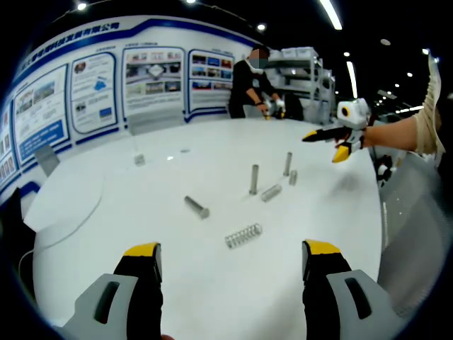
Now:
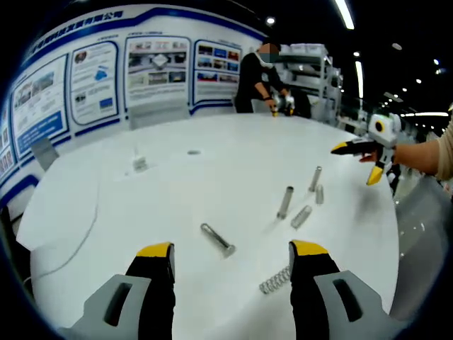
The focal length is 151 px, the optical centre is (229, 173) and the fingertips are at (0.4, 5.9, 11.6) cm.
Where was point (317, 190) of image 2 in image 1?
[291, 174]
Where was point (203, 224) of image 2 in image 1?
[186, 196]
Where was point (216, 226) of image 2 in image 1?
[196, 197]
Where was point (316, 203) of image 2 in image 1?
[288, 184]
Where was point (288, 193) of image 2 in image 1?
[254, 170]
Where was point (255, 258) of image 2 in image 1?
[226, 219]
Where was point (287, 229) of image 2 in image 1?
[257, 201]
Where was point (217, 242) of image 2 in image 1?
[196, 208]
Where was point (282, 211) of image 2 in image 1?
[253, 188]
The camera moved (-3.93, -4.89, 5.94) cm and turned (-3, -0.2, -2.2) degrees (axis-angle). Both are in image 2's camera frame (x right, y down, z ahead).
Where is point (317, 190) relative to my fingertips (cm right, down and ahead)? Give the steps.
Same point in image 1: (291, 174)
Lens distortion: too large to triangulate
Estimated depth: about 29.0 cm
Right of the camera: about 19.5 cm
Down from the camera: about 3.7 cm
Offset = (right, down, depth) - fingertips = (19.5, 3.7, 29.0) - (0.4, 5.9, 11.6) = (19.1, -2.2, 17.4) cm
Is that point where the fingertips would close? no
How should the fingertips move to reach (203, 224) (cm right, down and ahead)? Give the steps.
Same point in image 1: (186, 196)
Lens distortion: small
With the camera's turn undone = (186, 196) rotated by (3, 0.2, 2.2) degrees = (186, 186)
Disparity in y = 186 - 224 = -38 px
Pixels from centre = 186 - 173 = 13 px
Depth = (focal length * move down - pixels from centre * move ahead) / disparity = (151 * (-4.89) - 13 * 5.94) / (-38) = (-738.39 - 77.22) / (-38) = -815.61 / (-38) = 21.5 cm
Right of the camera: about -3.8 cm
Down from the camera: about 7.6 cm
Offset = (right, down, depth) - fingertips = (-3.8, 7.6, 21.5) - (0.4, 5.9, 11.6) = (-4.2, 1.7, 9.9) cm
Is that point where the fingertips would close? no
